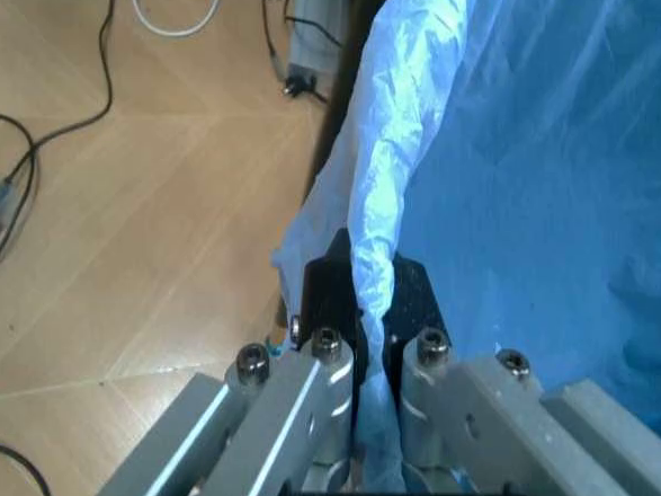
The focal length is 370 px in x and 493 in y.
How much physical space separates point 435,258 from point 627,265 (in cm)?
10.3

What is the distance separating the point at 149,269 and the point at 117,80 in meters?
0.336

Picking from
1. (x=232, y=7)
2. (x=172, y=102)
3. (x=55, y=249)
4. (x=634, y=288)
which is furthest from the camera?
(x=232, y=7)

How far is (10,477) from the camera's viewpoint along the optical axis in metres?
0.532

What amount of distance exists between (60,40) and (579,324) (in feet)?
3.222

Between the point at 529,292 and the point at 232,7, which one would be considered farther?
the point at 232,7

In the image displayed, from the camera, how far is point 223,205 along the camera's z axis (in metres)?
0.731

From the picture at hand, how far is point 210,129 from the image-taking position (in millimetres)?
778

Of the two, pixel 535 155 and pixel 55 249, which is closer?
pixel 535 155

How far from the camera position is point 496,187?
21.2 cm

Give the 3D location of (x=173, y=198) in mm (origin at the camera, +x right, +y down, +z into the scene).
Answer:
(-306, -72, 715)

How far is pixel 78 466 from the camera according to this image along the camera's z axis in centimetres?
55.2

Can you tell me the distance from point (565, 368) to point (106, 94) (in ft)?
2.824

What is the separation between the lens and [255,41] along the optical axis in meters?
0.873

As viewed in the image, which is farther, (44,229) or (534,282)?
(44,229)

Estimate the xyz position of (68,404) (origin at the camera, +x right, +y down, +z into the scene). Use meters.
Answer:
(-0.416, 0.186, 0.573)

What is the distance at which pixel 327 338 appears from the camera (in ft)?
0.302

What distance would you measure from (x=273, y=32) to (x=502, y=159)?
80.8cm

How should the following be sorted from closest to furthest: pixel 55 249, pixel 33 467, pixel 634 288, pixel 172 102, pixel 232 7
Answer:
pixel 634 288 < pixel 33 467 < pixel 55 249 < pixel 172 102 < pixel 232 7

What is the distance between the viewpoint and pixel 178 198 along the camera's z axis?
717 mm

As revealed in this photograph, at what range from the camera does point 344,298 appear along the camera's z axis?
0.104 m

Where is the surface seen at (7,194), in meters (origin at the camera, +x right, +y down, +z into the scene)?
(-0.571, -0.071, 0.640)

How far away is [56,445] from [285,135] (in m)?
0.584
